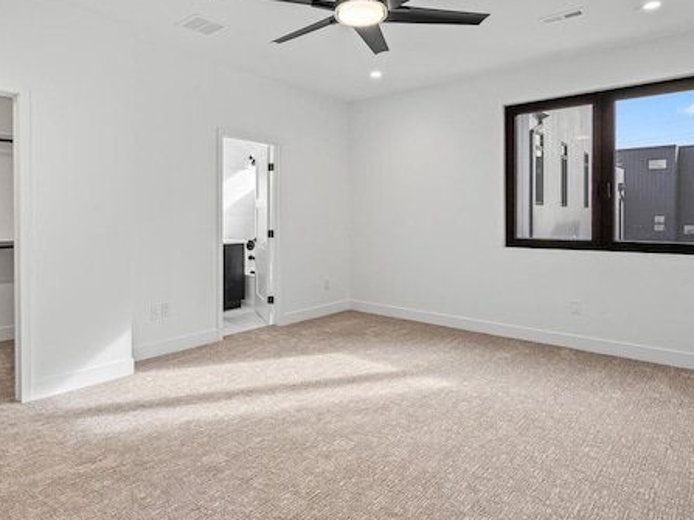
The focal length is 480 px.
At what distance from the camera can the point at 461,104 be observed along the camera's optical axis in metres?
5.32

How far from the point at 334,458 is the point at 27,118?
9.78 ft

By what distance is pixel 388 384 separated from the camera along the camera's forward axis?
3.69 metres

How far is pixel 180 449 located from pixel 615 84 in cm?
459

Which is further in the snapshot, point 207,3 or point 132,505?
point 207,3

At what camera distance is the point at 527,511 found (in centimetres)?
214

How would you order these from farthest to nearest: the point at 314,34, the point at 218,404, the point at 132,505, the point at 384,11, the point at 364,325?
1. the point at 364,325
2. the point at 314,34
3. the point at 218,404
4. the point at 384,11
5. the point at 132,505

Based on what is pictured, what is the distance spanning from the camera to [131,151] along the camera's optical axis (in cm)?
376

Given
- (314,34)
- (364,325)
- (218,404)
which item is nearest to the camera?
(218,404)

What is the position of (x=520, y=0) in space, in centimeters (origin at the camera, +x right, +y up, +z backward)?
(123, 184, -333)

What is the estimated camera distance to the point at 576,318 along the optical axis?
4.71 meters

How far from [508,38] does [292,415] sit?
3501mm

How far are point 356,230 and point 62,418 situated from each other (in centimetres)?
414

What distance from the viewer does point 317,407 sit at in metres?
3.23

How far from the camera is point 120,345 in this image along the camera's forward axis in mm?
3765

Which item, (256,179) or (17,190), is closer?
(17,190)

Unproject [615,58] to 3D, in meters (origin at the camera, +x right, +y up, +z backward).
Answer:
(2.43, 1.83, -4.32)

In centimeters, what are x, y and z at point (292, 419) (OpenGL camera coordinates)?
(-34, -99, -302)

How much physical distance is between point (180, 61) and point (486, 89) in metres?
3.17

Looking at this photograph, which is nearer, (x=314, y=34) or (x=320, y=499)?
(x=320, y=499)

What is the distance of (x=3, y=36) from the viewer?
3.02 m

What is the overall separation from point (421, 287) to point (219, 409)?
10.5 ft

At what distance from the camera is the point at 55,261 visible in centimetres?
334
